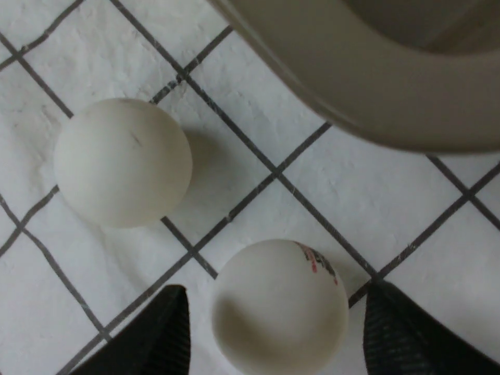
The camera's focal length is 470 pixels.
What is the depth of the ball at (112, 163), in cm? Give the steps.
Real size ≈ 4.0 cm
Edge pixels: (54, 163), (191, 163)
Apparent size = 191 - 54 = 137 px
Depth = focal length · real size / apparent size = 470 · 4.0 / 137 = 13.7 cm
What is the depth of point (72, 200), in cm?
14.0
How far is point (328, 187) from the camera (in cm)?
16.5
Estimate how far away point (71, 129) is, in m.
0.137
